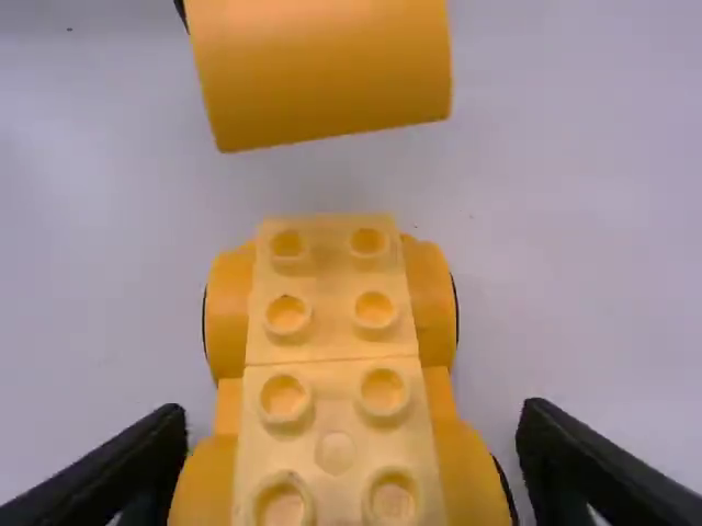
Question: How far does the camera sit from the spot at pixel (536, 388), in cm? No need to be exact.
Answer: 12cm.

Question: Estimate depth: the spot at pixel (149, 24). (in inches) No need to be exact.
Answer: 10in.

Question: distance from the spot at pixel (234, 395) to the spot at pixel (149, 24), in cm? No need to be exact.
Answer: 25cm.

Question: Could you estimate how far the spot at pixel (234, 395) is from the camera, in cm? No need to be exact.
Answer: 9cm.

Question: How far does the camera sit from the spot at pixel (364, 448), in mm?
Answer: 67mm.

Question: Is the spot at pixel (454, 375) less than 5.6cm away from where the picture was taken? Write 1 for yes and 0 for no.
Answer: 0

